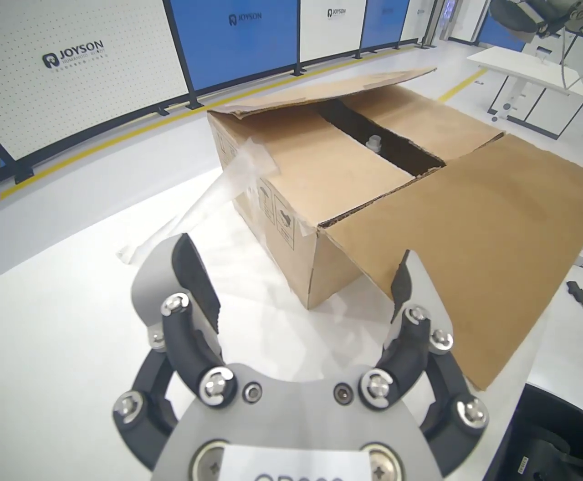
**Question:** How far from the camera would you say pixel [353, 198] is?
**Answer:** Around 17.8 cm.

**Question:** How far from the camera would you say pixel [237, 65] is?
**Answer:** Around 211.8 cm.

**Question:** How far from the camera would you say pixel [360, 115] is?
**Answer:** Around 30.6 cm.

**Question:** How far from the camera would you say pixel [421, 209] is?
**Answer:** Around 16.8 cm.

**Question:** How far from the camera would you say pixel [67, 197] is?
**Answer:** Around 129.3 cm.

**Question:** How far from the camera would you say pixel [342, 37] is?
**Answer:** Around 278.0 cm.

